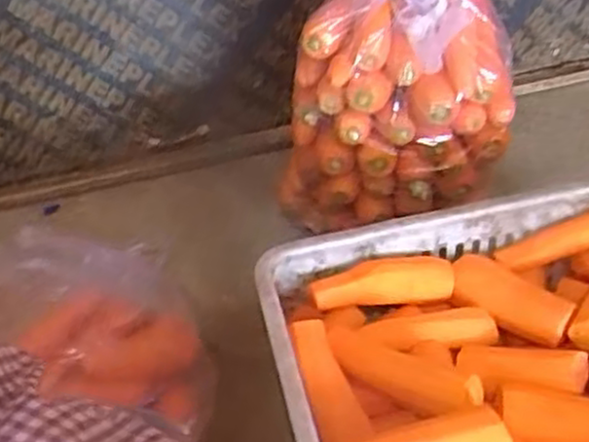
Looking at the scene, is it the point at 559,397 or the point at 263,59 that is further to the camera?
the point at 263,59

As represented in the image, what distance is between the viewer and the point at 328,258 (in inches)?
25.80

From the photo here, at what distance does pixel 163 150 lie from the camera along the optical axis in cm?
112.7

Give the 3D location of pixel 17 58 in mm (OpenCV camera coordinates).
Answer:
(-383, -224, 1045)

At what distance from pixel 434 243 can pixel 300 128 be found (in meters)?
0.260

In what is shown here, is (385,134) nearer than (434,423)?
No

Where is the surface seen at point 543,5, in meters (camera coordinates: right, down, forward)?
(0.361, -0.313, 1.117)

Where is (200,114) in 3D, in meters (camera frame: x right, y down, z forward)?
(-0.139, -0.157, 1.119)

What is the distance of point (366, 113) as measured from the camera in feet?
2.615

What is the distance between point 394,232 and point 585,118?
59.6cm

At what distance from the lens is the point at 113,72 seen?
1075 mm

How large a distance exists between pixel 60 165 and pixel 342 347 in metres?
0.650

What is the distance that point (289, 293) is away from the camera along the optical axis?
0.669m

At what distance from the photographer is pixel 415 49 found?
79.2 centimetres

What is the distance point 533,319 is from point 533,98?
608 millimetres

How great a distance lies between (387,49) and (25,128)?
1.868 ft

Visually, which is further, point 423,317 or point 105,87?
point 105,87

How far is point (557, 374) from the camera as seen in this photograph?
58.4cm

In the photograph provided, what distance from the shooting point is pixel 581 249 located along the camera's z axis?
668 millimetres

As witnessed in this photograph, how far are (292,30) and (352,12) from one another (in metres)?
0.321

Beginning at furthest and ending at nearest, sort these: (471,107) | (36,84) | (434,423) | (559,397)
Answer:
1. (36,84)
2. (471,107)
3. (559,397)
4. (434,423)

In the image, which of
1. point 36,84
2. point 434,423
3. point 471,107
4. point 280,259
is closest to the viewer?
point 434,423

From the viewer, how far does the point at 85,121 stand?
3.592ft
